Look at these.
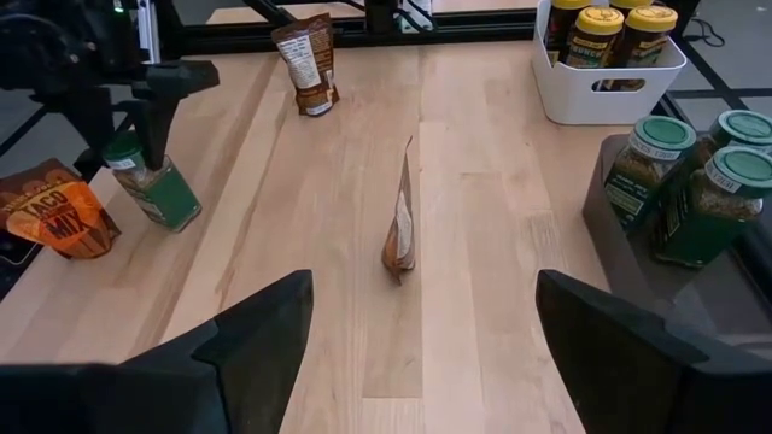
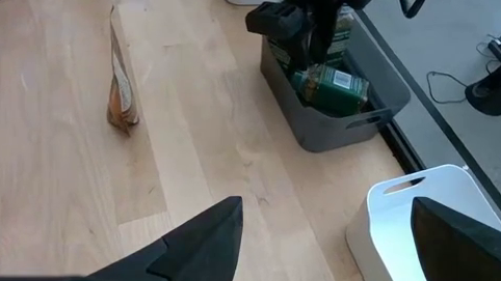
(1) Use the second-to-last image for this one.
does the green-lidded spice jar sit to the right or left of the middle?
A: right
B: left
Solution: B
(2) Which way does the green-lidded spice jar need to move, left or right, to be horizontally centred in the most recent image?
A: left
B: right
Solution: A
